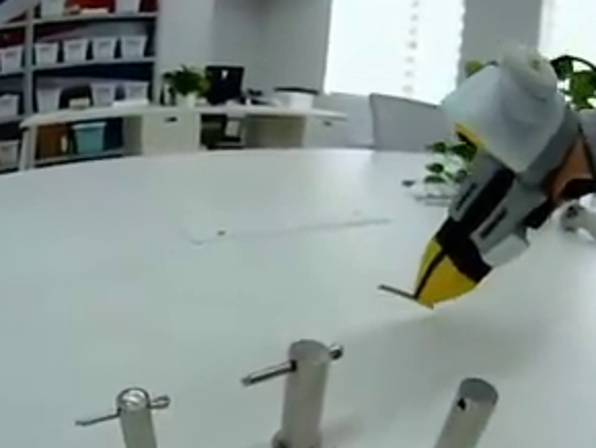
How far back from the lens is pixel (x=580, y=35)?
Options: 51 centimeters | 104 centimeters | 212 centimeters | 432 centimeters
212 centimeters
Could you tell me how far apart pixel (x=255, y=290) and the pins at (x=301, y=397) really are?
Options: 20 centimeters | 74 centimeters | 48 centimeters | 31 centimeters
20 centimeters
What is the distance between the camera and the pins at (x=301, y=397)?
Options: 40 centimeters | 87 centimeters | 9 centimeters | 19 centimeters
19 centimeters
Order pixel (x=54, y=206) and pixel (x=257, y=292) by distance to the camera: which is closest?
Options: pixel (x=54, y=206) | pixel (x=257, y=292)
pixel (x=257, y=292)
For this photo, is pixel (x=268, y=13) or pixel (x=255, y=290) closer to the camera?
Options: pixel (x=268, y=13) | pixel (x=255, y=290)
pixel (x=255, y=290)
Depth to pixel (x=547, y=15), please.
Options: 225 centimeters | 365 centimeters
225 centimeters
